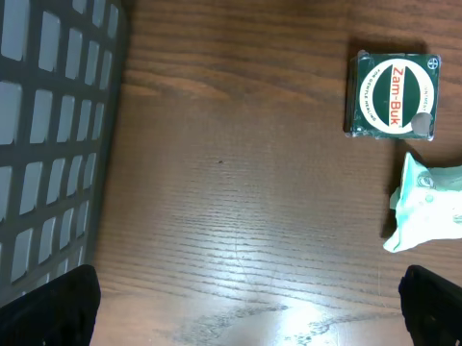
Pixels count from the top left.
If this image were split down the middle into two tiles, which tile would lack the green Zam-Buk tin near (393, 83), right or left? -> Left.
Scanning sideways across the image, starting from which edge, right or left, would the green Zam-Buk tin near (393, 83) turn up later? -> Left.
